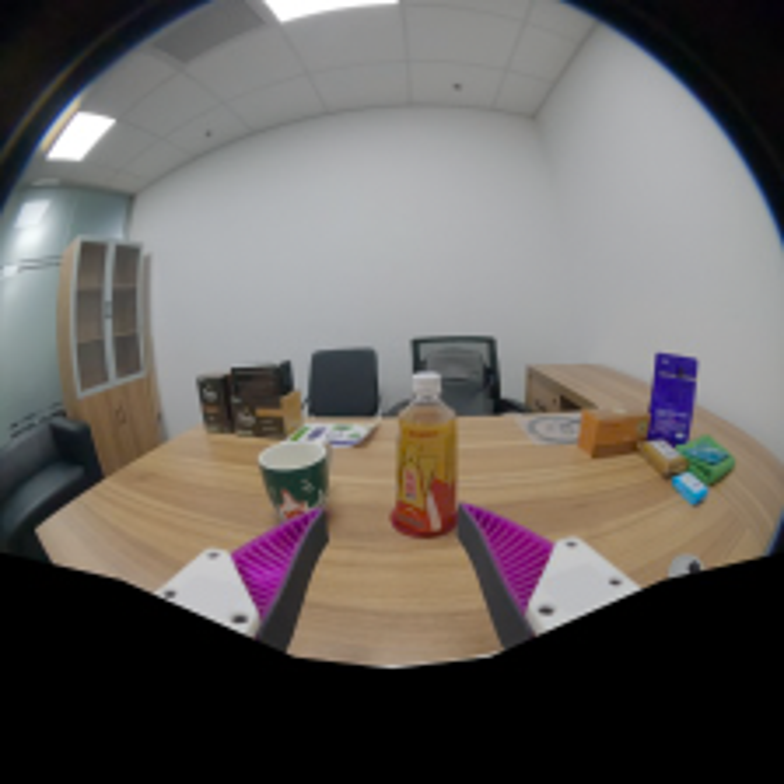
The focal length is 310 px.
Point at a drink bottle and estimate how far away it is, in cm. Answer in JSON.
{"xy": [425, 460], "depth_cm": 31.9}
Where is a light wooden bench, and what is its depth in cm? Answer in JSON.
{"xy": [386, 596], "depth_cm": 24.5}
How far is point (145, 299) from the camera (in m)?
1.821
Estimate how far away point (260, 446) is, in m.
0.625
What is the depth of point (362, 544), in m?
0.327
